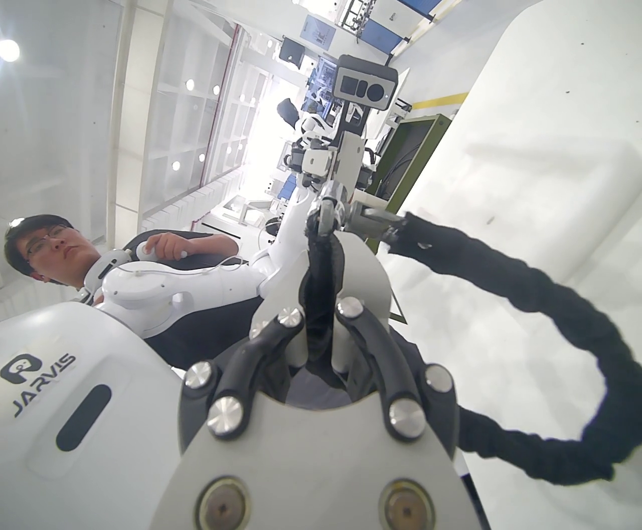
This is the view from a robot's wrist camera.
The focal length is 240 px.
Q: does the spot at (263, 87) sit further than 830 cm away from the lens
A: no
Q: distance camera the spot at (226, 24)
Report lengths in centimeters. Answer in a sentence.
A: The camera sees the spot at (226, 24) at a depth of 441.4 cm.
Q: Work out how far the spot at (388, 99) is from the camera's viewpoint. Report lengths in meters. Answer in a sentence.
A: Measured from the camera, the spot at (388, 99) is 0.255 m away.
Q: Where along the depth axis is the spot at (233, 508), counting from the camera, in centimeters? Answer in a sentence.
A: The range from the camera to the spot at (233, 508) is 4.4 cm.
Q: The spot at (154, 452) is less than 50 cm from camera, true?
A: yes
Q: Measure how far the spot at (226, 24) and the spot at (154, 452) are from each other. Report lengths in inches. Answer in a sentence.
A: distance from the spot at (226, 24) to the spot at (154, 452) is roughly 256.7 in
